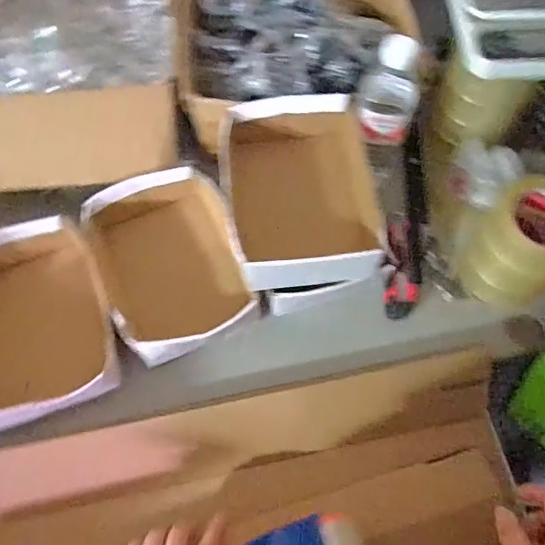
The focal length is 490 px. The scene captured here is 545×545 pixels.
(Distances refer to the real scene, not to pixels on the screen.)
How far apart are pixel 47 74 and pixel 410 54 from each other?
0.459 m

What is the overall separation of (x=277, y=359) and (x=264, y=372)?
2.2 cm

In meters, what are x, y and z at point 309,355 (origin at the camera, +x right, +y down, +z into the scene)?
(0.048, 0.108, 0.633)

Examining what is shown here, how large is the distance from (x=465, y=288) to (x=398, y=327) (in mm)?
100

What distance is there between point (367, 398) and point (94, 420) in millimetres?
333

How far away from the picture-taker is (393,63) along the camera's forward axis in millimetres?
536

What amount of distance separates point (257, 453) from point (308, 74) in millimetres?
488

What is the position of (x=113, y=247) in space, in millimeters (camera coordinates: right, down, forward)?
(-212, -33, 652)

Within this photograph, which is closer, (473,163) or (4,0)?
(473,163)

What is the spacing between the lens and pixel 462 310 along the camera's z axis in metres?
0.623

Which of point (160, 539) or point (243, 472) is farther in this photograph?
point (243, 472)

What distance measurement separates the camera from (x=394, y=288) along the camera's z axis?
623 millimetres

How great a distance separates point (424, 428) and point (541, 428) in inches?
6.84

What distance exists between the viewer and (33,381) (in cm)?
60.0

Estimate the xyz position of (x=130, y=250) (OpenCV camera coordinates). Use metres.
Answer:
(-0.191, -0.030, 0.657)

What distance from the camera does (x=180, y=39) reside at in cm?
70.4

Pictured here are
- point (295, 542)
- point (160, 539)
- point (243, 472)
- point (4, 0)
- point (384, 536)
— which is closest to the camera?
point (295, 542)

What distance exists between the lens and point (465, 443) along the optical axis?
60.2 centimetres

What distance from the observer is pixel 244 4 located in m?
0.742

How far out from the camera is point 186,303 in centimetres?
65.4

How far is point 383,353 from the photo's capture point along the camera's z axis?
0.618 meters

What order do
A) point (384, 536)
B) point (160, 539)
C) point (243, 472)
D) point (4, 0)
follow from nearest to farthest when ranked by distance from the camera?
point (160, 539)
point (384, 536)
point (243, 472)
point (4, 0)

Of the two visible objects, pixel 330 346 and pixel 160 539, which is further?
pixel 330 346
